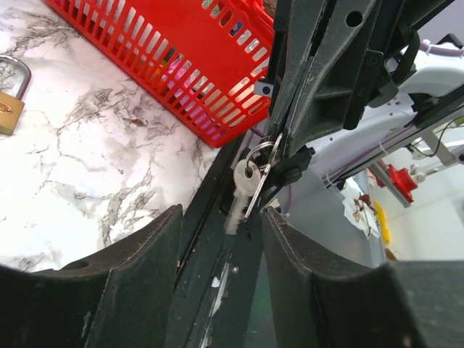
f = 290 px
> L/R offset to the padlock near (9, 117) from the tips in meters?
0.240 meters left
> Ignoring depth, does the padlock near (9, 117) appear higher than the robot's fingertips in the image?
yes
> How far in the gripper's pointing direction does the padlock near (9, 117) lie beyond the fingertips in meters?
approximately 0.167 meters
